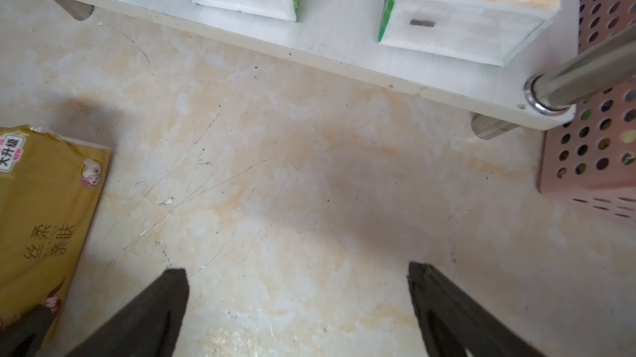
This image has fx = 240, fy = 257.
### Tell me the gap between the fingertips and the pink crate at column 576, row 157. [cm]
24.7 cm in a straight line.

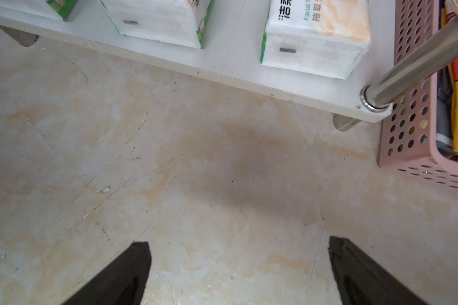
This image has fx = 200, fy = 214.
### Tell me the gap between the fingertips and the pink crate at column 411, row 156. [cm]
21.1 cm in a straight line.

